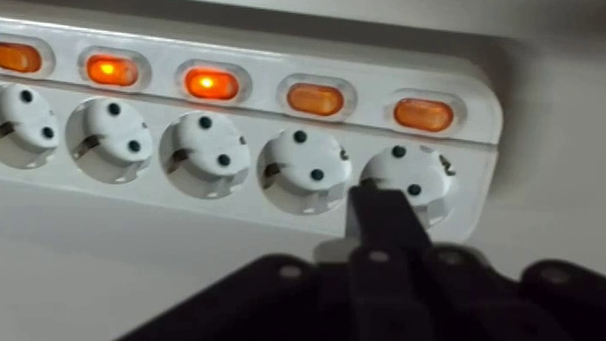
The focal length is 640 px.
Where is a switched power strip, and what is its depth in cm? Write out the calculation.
Position in the image: (170, 115)
Edge pixels: (118, 197), (141, 18)
Size in pixels = √((141 − 118)² + (197 − 18)²) = 180 px
Actual size ≈ 7.8 cm
Distance = focal length × actual size / size in pixels = 640 × 7.8 / 180 = 27.7 cm
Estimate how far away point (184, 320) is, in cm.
10.5
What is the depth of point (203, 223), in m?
0.325
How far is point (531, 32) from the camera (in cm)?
25.7
